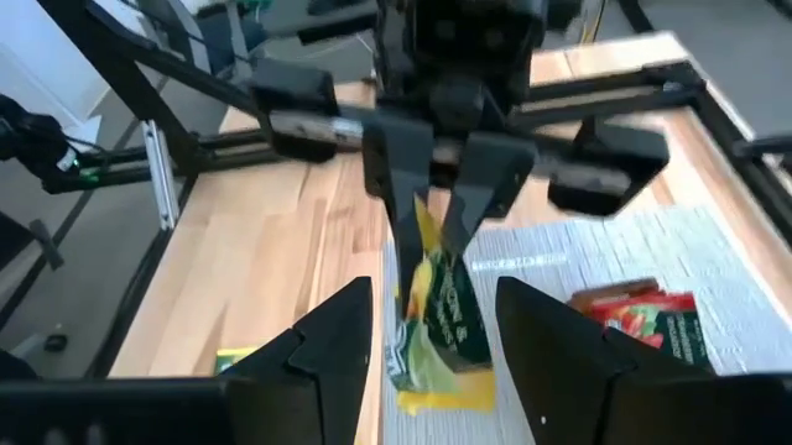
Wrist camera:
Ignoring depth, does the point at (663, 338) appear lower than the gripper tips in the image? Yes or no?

yes

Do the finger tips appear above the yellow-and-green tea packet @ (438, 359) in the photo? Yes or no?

yes

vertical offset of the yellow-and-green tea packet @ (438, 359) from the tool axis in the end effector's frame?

1.1 inches down

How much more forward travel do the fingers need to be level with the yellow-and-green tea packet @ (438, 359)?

~0.2 inches

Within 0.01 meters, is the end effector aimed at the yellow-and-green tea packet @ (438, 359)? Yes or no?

no

